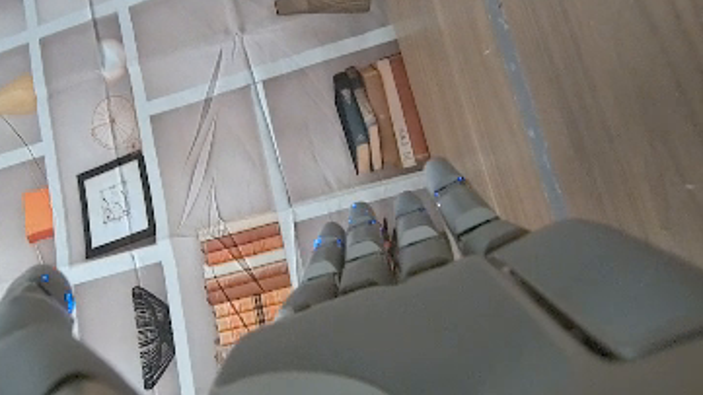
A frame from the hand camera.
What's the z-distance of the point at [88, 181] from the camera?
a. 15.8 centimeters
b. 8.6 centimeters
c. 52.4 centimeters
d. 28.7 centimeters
c

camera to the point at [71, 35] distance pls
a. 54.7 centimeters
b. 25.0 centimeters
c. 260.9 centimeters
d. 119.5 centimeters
a

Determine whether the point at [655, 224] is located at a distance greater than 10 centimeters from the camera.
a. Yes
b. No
a

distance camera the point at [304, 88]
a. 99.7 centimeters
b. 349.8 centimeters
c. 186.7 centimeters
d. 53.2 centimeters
d

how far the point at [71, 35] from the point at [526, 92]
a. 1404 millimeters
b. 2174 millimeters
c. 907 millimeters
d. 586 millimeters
d

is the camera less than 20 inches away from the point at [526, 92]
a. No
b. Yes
b

